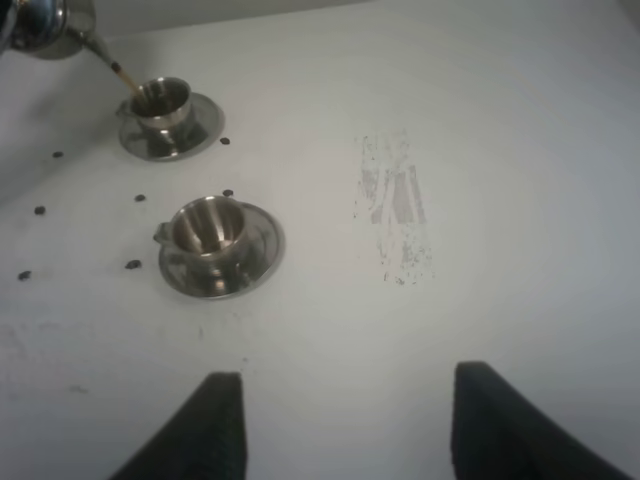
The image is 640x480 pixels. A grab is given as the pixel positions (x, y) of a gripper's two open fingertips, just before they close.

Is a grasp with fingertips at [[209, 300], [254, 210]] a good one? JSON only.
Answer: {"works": true}

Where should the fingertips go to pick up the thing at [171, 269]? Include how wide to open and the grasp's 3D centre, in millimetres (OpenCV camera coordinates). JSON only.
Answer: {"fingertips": [[166, 281], [273, 241]], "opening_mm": 84, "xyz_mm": [-73, 13, 450]}

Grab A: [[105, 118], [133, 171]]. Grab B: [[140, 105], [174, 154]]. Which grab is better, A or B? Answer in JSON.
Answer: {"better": "B", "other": "slips"}

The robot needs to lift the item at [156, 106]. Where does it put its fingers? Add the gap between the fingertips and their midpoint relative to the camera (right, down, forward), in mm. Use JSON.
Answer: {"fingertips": [[132, 147], [211, 115]], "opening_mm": 77, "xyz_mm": [-133, -103, 553]}

